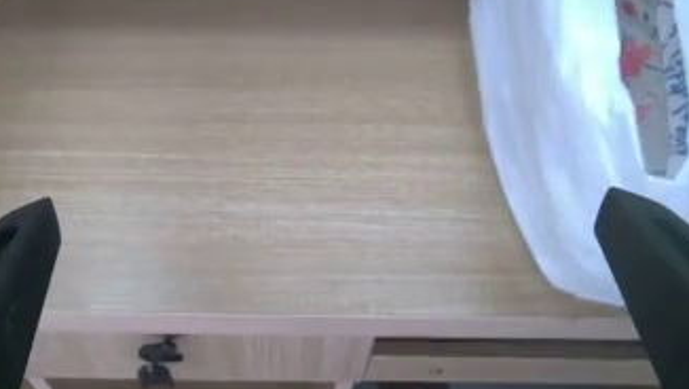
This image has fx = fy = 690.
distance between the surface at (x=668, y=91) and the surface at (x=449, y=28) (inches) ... 6.6
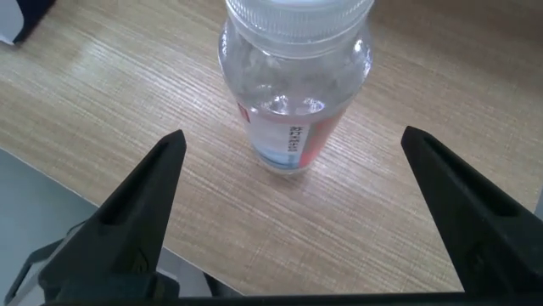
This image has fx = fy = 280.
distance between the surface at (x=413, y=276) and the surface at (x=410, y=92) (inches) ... 5.9
